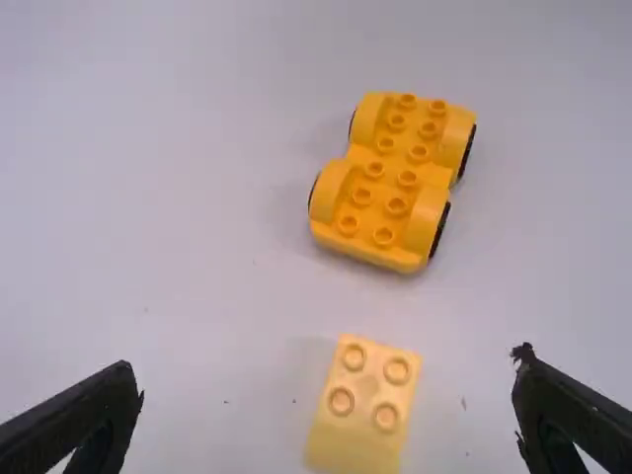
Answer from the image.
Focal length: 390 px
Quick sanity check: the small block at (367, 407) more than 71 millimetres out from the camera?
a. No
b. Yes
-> b
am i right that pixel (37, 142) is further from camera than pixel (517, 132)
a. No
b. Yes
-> b
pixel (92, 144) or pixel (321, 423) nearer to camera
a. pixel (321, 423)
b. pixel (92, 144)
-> a
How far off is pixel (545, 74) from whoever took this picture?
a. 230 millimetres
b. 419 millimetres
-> a
